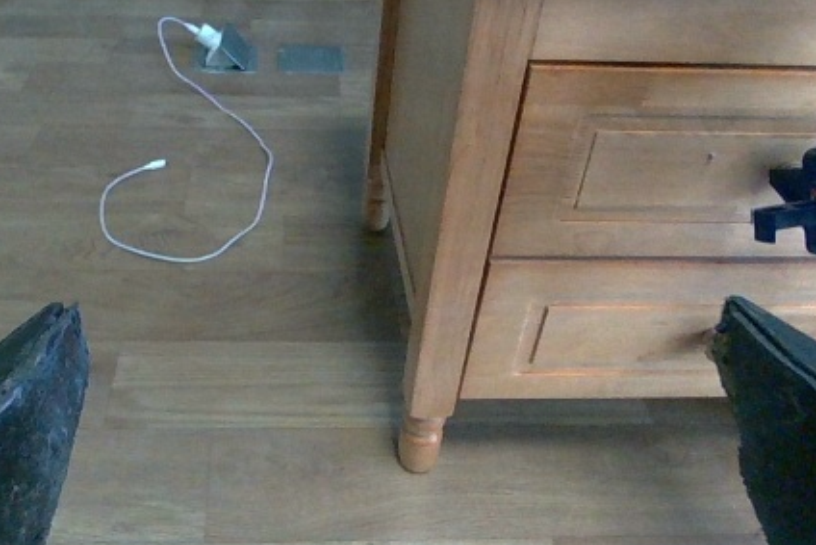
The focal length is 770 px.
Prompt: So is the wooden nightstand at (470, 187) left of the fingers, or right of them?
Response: right

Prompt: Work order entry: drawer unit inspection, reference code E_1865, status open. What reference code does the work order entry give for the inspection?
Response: The reference code is E_1865.

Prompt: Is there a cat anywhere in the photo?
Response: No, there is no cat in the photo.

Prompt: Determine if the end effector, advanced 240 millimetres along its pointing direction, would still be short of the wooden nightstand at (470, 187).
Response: yes

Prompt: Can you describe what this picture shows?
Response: A wooden piece of furniture with drawers and turned feet stands on a plank floor, with a white cable plugged in at a floor outlet to its left and dark gripper fingers at the edges of the view.

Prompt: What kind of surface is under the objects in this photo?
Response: They are on a wood-look plank floor.

